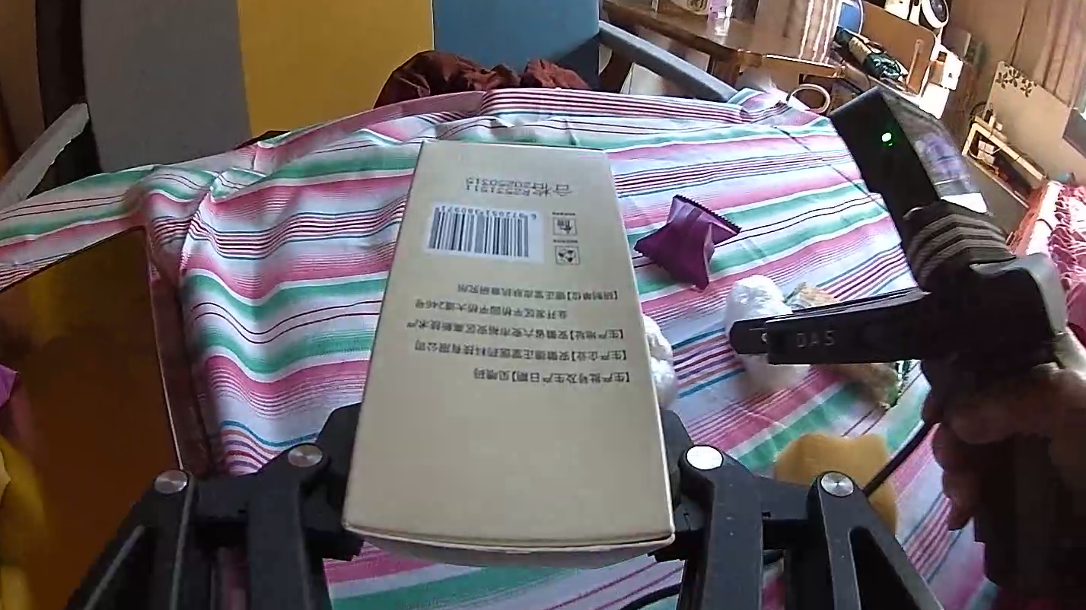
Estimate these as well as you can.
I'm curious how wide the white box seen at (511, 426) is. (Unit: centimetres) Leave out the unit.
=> 5.5
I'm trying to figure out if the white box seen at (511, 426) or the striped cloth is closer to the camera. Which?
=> white box
